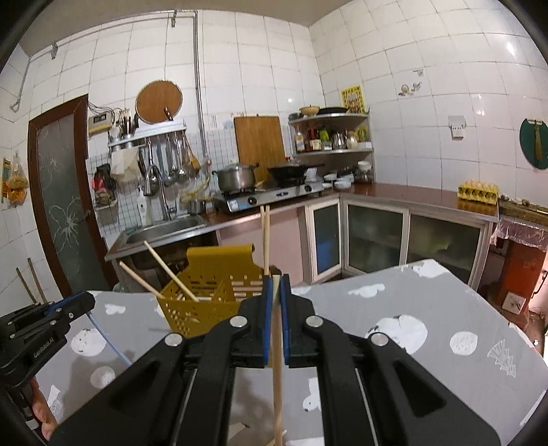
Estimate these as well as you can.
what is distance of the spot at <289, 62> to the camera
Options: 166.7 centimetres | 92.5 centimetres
166.7 centimetres
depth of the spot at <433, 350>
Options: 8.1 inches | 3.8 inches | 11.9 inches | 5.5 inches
8.1 inches
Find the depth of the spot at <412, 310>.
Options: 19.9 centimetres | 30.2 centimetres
30.2 centimetres
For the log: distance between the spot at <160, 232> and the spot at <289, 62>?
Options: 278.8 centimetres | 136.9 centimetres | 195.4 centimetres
195.4 centimetres
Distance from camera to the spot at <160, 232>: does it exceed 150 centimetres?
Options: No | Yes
No
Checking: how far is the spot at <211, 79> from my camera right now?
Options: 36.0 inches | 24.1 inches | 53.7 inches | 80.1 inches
53.7 inches
